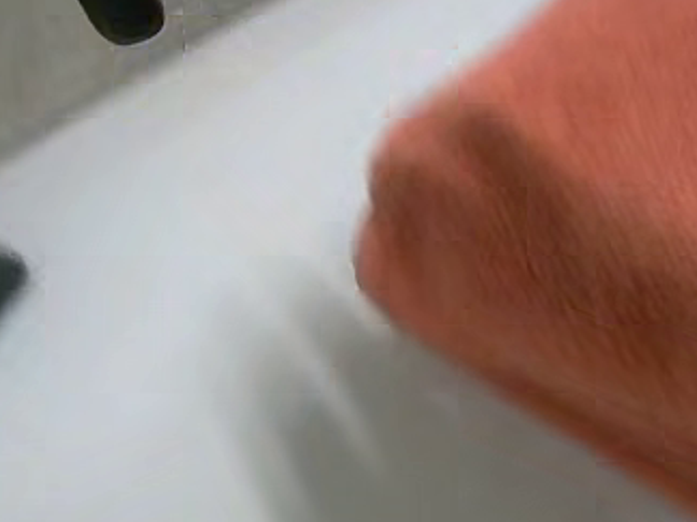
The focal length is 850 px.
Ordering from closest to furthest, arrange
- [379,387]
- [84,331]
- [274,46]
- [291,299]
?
[379,387]
[291,299]
[84,331]
[274,46]

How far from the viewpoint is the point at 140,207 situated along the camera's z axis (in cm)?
42.0

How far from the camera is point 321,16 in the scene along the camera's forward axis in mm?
549

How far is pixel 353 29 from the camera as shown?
493 mm

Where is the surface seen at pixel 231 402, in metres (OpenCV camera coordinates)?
(-0.034, 0.042, 0.261)

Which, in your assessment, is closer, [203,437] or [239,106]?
[203,437]

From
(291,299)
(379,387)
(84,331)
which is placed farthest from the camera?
(84,331)

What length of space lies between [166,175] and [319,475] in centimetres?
25.6

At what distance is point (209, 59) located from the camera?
1.963 feet

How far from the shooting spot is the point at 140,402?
28.4cm

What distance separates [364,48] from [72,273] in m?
0.188

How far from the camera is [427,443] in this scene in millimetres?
209

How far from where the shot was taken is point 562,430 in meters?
0.192

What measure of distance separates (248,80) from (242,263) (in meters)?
0.212

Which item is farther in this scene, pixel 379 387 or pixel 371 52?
pixel 371 52

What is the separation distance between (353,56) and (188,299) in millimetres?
190

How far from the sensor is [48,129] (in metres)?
0.635

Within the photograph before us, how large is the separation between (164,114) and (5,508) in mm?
306

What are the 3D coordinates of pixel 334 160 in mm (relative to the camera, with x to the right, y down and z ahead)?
(-5, -43, 359)

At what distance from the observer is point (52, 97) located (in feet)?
2.063

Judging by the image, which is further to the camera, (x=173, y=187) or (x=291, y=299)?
(x=173, y=187)

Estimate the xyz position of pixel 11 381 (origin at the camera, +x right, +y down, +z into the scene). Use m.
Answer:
(-0.124, 0.045, 0.335)

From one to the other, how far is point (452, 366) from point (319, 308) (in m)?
0.064
